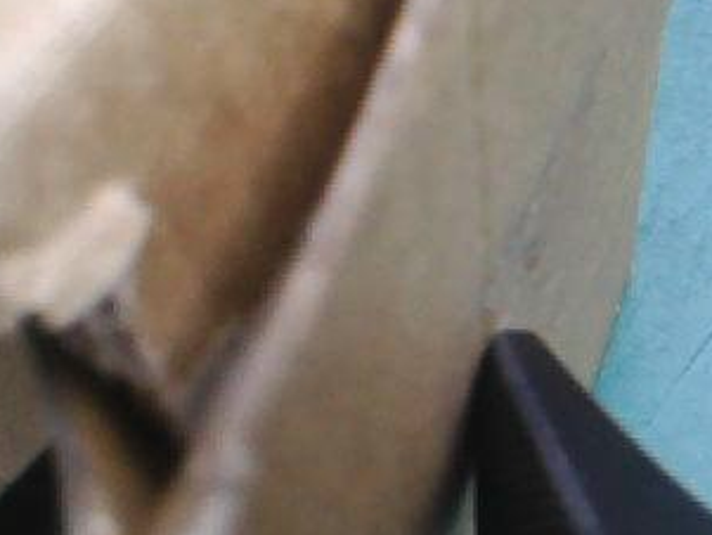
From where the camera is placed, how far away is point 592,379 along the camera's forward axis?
23.1cm

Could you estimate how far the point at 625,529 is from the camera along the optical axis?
0.086 meters

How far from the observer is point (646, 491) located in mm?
92

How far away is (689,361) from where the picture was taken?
24.0cm

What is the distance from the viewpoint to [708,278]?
24.5 centimetres

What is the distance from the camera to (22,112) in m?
0.055

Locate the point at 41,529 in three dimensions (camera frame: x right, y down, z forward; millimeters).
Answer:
(-22, 18, 85)

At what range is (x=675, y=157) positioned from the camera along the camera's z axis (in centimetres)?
25.5

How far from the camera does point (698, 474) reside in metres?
0.232

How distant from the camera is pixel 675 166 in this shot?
0.255 m

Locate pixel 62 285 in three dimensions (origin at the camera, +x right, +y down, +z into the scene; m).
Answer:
(-0.014, 0.001, 0.058)

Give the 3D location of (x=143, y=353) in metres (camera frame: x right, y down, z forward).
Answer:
(-0.011, 0.004, 0.062)
